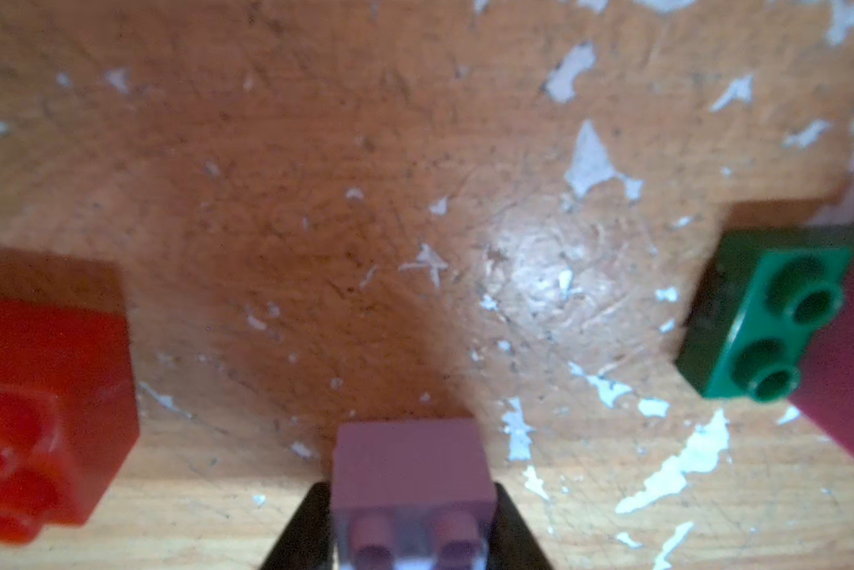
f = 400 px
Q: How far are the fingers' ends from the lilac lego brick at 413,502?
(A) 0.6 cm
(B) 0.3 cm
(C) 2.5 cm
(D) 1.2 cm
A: C
